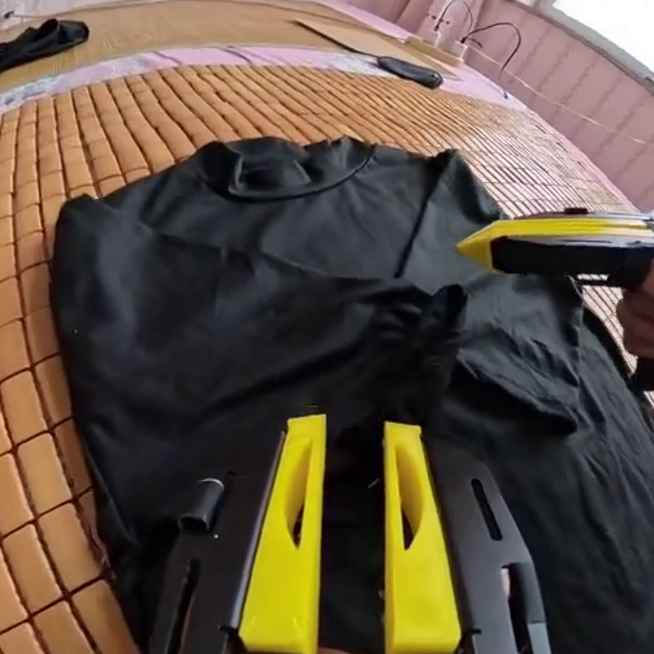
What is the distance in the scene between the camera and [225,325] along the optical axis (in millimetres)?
213

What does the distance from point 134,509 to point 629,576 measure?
336 millimetres

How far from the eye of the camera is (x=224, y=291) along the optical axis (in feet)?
0.751

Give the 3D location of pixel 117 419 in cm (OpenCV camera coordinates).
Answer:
(-10.2, 3.9, 15.9)

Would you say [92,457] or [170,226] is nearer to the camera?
[92,457]

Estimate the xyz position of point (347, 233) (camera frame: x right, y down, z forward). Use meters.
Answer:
(0.016, -0.077, 0.299)

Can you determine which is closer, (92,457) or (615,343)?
(92,457)

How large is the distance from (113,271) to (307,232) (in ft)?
0.468

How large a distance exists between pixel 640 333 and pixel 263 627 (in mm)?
247

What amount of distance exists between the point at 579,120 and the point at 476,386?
1.698m

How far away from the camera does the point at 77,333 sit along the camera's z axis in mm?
174

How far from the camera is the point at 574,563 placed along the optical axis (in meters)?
0.169

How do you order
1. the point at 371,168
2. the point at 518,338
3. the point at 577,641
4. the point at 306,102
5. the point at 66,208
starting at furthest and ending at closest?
the point at 306,102 > the point at 371,168 > the point at 518,338 > the point at 66,208 > the point at 577,641

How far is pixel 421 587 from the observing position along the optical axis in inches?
2.27

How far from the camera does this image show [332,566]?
0.144 meters

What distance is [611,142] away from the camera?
3.814 feet

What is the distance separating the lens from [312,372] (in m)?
0.207

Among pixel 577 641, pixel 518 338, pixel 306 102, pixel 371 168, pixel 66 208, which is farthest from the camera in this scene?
pixel 306 102

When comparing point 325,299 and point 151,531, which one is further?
point 325,299

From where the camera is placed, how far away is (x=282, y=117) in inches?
16.21

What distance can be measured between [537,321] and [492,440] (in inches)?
5.51

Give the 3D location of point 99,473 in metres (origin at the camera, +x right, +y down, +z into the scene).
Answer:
(-0.107, 0.060, 0.141)

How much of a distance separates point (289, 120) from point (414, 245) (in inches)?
9.12
